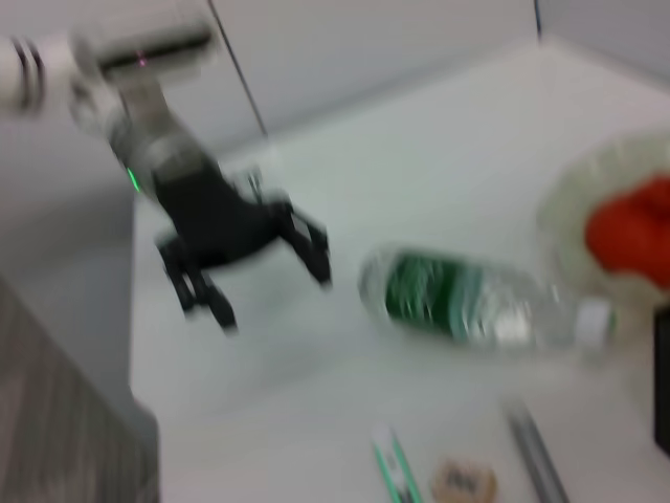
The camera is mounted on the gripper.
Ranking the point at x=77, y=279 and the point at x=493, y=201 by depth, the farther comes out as the point at x=77, y=279.
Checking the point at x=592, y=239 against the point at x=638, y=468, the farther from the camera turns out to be the point at x=592, y=239.
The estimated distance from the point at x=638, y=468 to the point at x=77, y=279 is 745 millimeters.
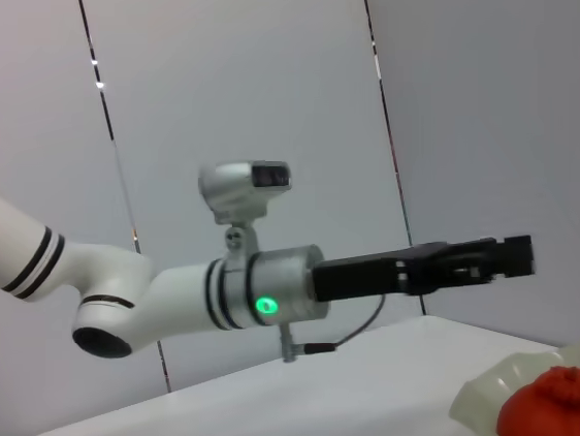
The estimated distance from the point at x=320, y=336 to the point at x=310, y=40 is 427 millimeters.
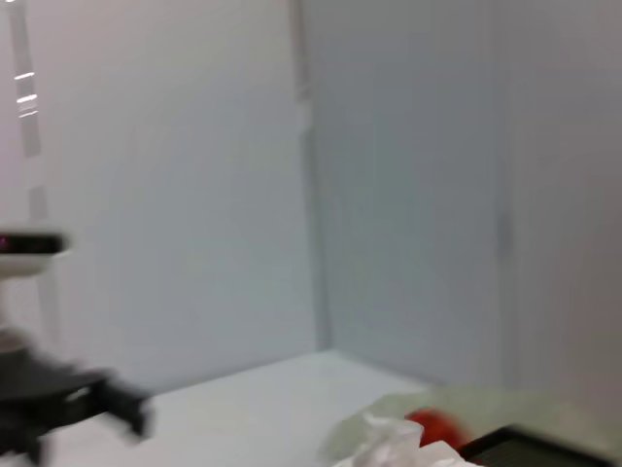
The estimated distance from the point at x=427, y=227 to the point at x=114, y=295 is 445 millimeters.
